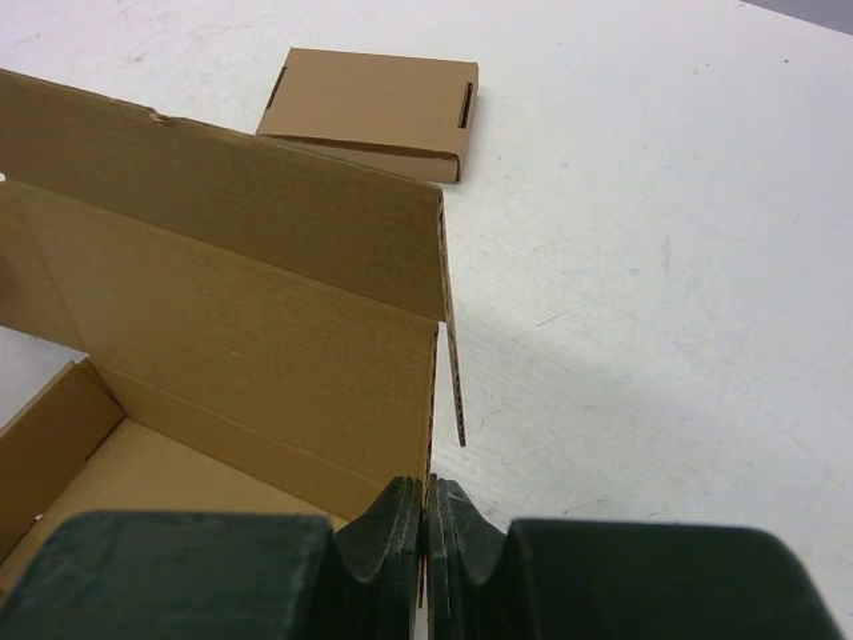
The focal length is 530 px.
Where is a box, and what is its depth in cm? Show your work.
Position in the image: (392, 114)
Opposite edges: (270, 96), (472, 124)
Size in the image = √((472 − 270)² + (124 − 96)²) = 204 px
Real size ≈ 13.2 cm
Distance from the camera = focal length × real size ÷ size in the image = 530 × 13.2 ÷ 204 = 34.3 cm
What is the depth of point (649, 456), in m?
0.251
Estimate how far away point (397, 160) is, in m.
0.320
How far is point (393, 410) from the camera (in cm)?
16.8
